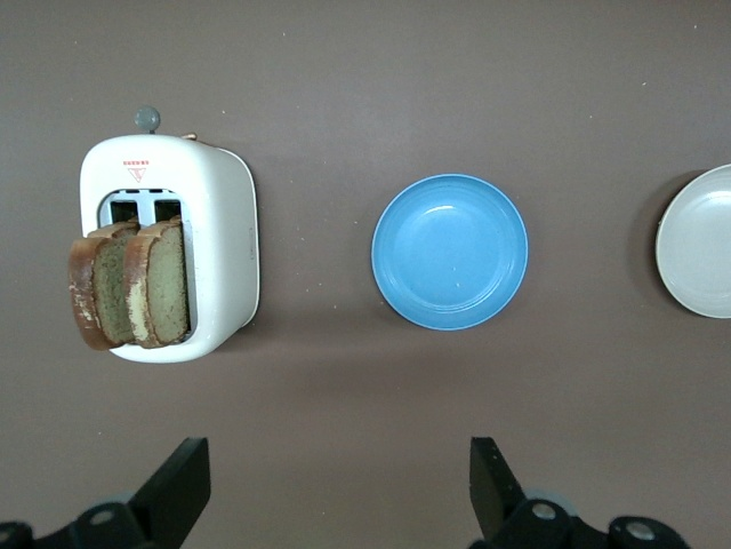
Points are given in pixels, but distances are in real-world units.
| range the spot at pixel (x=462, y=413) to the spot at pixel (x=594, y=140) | 15.8 in |
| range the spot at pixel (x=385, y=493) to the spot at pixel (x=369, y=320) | 10.2 in |
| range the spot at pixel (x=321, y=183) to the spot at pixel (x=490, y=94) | 9.4 in |
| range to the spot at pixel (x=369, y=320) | 23.6 in |
